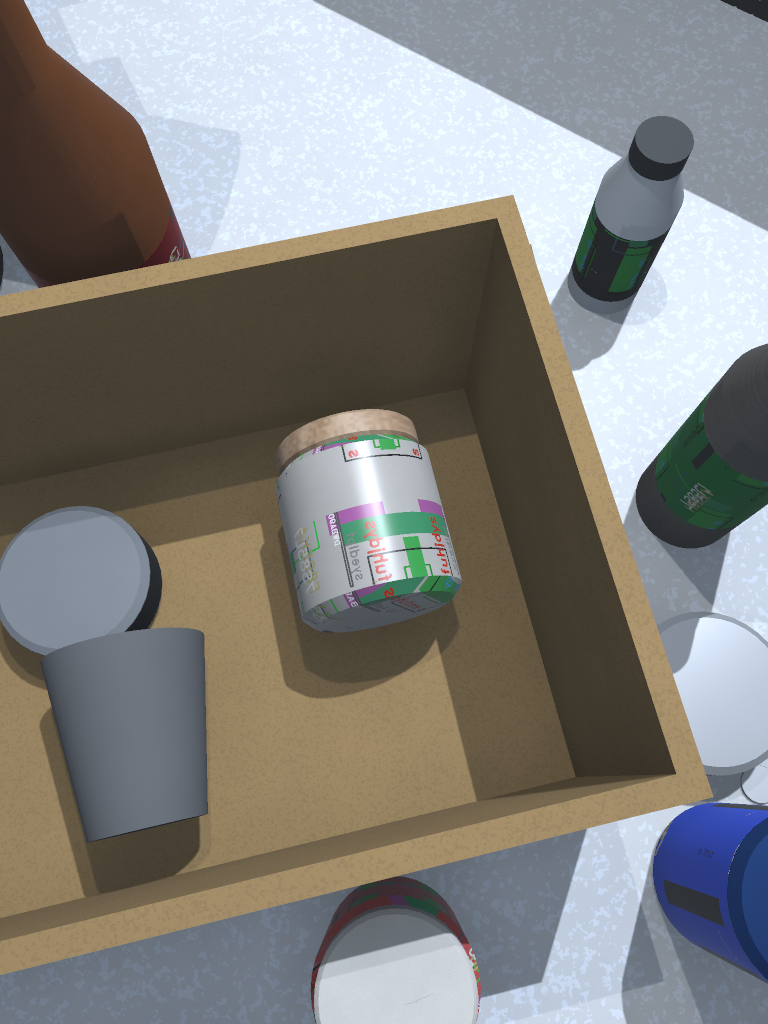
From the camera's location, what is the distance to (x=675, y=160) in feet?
1.40

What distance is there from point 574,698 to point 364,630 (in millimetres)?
125

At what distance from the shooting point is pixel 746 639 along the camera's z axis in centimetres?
44.6

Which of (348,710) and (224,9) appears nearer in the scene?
(348,710)

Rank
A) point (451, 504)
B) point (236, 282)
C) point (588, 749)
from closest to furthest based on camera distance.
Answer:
point (236, 282) → point (588, 749) → point (451, 504)

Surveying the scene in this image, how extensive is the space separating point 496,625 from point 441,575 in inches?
3.27

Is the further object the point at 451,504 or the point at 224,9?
the point at 224,9

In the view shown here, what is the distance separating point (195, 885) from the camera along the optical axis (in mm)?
323

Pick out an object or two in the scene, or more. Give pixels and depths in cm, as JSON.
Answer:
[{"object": "can", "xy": [77, 579], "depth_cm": 45.5}, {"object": "jar", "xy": [363, 522], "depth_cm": 41.0}]

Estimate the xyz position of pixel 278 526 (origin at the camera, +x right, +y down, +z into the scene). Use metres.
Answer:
(-0.063, 0.009, 0.500)

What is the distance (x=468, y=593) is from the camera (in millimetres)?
487

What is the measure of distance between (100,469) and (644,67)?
479mm

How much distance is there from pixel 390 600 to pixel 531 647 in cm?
10.8

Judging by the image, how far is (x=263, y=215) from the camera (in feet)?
1.87

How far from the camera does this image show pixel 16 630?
0.45 meters

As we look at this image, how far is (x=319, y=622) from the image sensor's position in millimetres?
425

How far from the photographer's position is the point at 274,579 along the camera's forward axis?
19.30 inches

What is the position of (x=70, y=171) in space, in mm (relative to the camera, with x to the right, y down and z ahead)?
(-124, -134, 331)
